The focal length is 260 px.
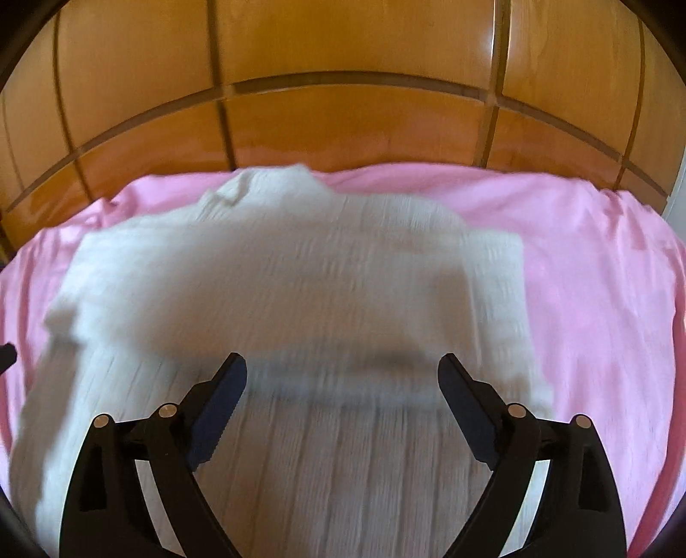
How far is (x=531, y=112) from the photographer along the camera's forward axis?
0.830ft

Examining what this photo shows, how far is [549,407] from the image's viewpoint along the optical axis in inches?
4.29

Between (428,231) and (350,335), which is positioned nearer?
(350,335)

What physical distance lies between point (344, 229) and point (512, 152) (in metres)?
0.333

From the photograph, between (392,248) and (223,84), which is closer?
(392,248)

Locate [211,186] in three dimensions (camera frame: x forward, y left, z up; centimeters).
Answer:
(31.3, 18.3, 13.8)

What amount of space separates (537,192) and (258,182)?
1.166ft

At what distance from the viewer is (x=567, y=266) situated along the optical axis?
8.12 inches

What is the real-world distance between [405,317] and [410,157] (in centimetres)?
28.2

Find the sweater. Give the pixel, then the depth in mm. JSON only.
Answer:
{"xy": [275, 275], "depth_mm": 183}

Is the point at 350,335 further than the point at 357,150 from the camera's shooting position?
No

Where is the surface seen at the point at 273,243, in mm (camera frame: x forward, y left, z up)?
(200, 54, 33)

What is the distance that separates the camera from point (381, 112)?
0.293 m

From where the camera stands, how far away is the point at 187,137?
0.305m

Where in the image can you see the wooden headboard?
[343, 56]

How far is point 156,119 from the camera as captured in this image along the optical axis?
27.1cm

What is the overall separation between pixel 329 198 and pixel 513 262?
0.171 metres

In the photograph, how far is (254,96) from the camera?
27.2cm

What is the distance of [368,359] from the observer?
0.487ft
